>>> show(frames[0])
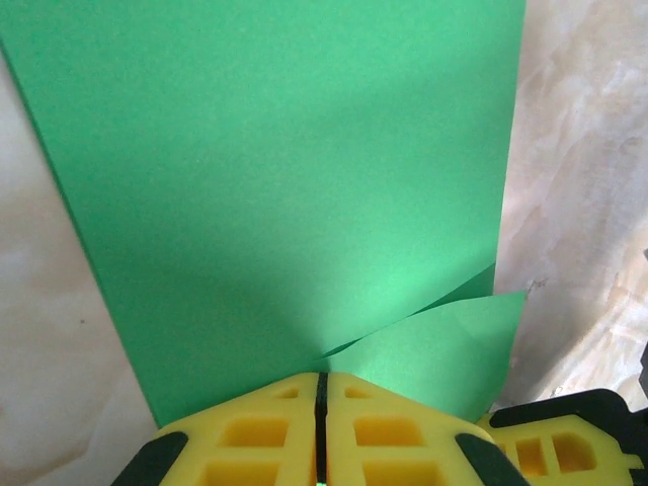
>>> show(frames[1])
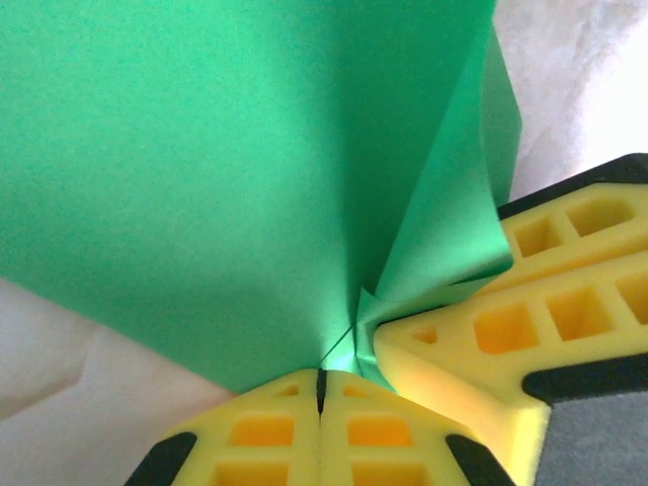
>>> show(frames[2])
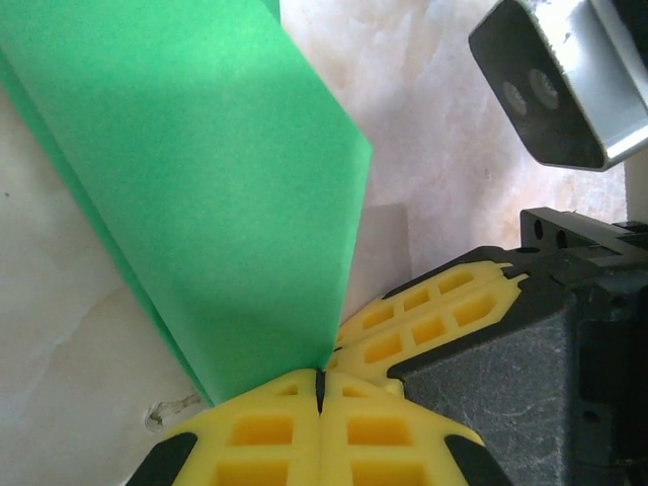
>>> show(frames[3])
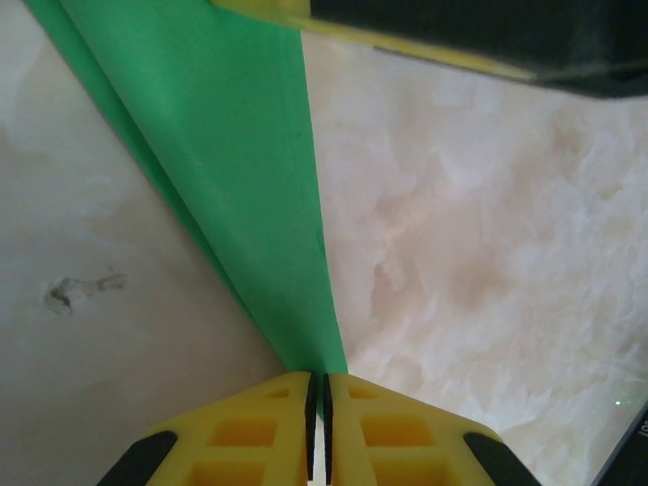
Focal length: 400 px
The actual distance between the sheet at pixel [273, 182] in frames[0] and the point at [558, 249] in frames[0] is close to 11.8 cm.
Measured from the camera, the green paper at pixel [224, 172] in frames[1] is 6.2 cm away.
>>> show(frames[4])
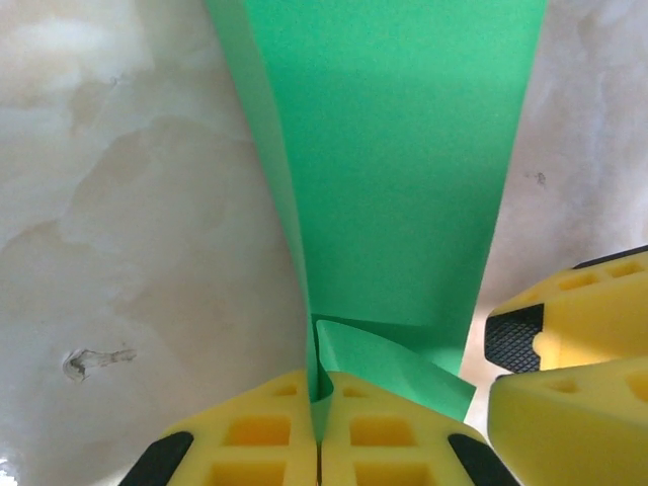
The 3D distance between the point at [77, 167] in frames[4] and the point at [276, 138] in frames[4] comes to 4.1 cm.
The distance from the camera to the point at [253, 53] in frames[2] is 7.1 cm.
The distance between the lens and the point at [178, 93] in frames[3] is 8.0 cm.
